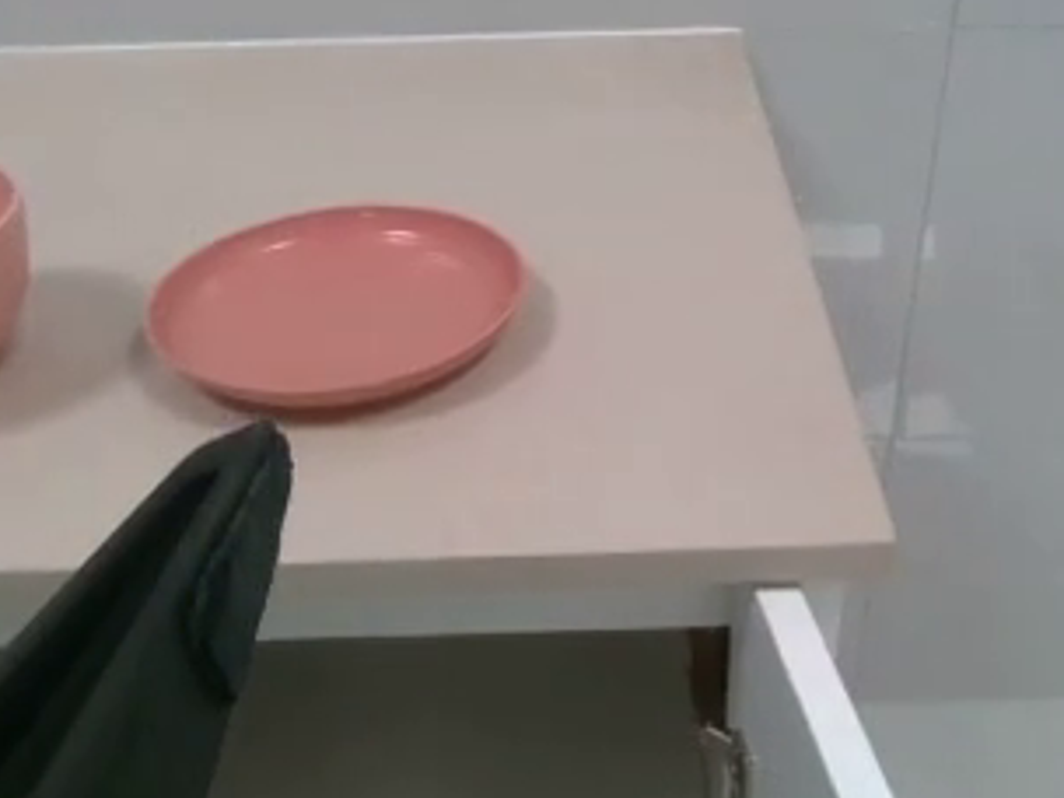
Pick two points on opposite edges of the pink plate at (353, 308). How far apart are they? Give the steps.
Actual size ≈ 16.4 cm
Opposite edges: (152, 308), (516, 308)
Size in pixels = 516 - 152 = 364 px
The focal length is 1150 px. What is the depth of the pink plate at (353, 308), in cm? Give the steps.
Depth = focal length · actual size / size in pixels = 1150 · 16.4 / 364 = 51.8 cm
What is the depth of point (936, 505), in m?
1.226
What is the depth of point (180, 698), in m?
0.093
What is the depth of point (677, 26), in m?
0.858
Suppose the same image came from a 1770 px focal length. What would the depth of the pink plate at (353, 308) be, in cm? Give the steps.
Depth = focal length · actual size / size in pixels = 1770 · 16.4 / 364 = 79.7 cm
